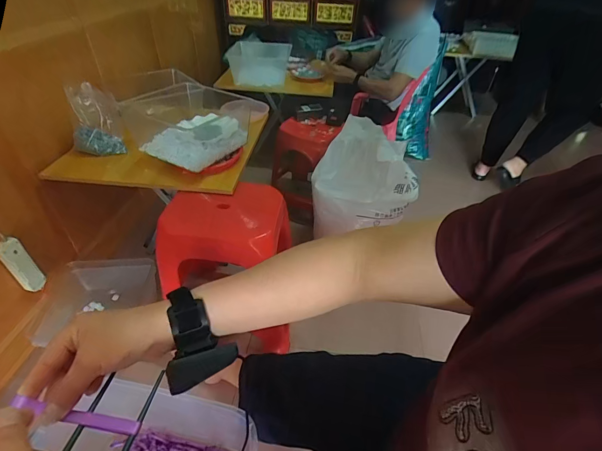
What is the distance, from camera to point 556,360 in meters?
0.185

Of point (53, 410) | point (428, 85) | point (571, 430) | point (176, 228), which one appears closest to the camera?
point (571, 430)

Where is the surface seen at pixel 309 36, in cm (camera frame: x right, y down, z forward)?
(6.2, -144.6, 251.9)

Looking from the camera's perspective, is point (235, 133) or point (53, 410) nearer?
point (53, 410)

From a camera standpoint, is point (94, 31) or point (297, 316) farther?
point (94, 31)

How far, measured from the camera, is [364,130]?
1.119 m

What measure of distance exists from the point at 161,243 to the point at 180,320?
2.010 feet

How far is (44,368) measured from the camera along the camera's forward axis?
30.1 centimetres

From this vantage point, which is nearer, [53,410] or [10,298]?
[53,410]

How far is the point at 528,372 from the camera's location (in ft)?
0.646

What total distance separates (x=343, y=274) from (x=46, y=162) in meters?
1.165

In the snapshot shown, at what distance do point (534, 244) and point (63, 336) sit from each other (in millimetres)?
400

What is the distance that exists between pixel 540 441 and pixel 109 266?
51.62 inches

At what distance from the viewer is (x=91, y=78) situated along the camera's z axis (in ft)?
4.139

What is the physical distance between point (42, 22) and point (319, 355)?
1380 mm

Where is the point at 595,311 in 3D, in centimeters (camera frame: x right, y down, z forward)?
(15.9, 4.7, 17.9)

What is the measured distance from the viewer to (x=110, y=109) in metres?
1.092

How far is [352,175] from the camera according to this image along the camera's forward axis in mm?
1079

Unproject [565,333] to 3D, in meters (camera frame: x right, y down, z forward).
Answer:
(0.149, 0.061, 0.186)

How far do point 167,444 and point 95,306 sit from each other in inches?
23.34

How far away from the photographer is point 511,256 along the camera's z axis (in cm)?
22.2

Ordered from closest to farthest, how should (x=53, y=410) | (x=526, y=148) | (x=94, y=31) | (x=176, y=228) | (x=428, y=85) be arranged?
(x=53, y=410) → (x=176, y=228) → (x=94, y=31) → (x=526, y=148) → (x=428, y=85)

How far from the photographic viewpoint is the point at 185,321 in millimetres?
326
